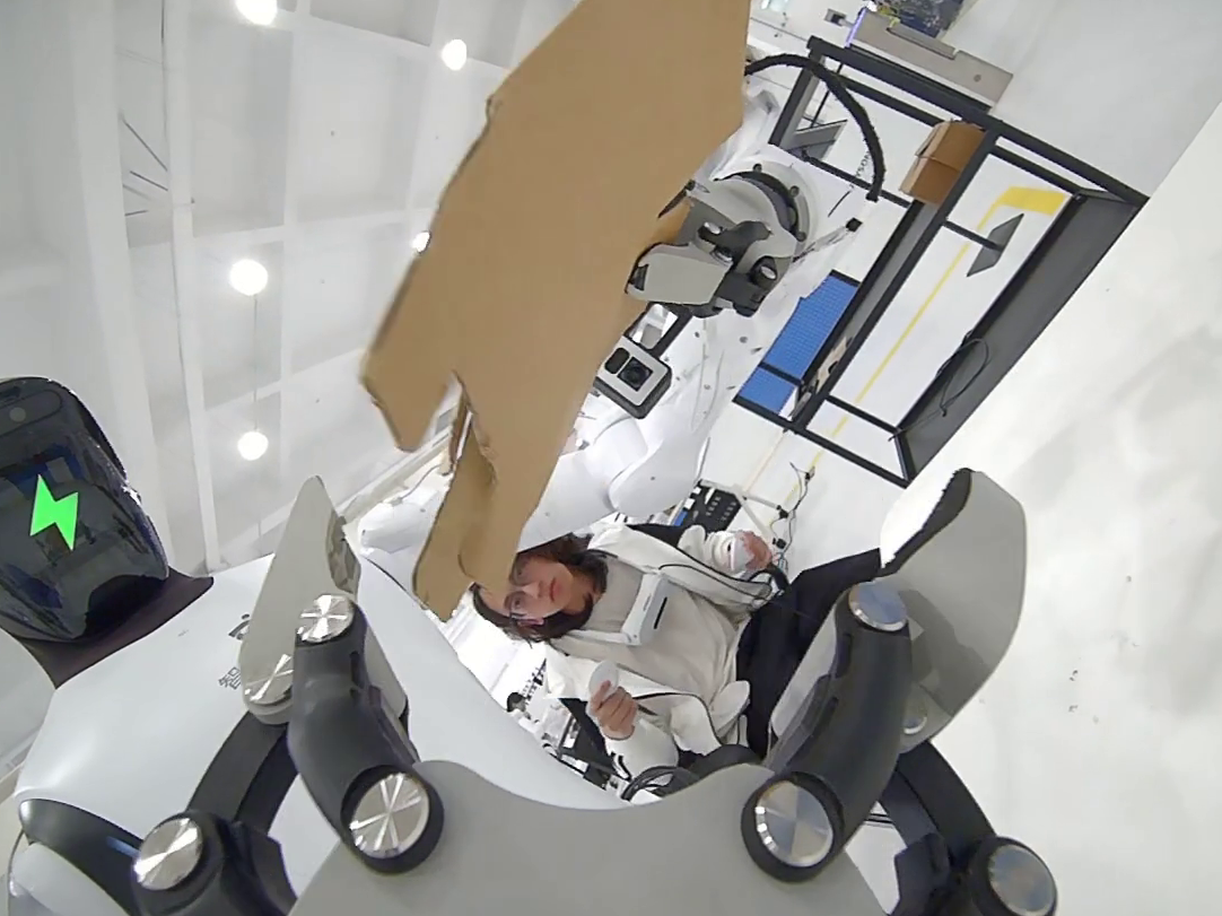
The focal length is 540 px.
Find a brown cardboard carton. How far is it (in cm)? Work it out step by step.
Location: (941, 159)
Edge pixels: (917, 198), (964, 122)
Size in pixels = sqrt((964 - 917)^2 + (198 - 122)^2) = 89 px
True size ≈ 19.5 cm
Depth = focal length * true size / size in pixels = 540 * 19.5 / 89 = 118.3 cm
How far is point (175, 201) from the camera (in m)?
2.761
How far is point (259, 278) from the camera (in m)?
3.345
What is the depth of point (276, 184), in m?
3.148
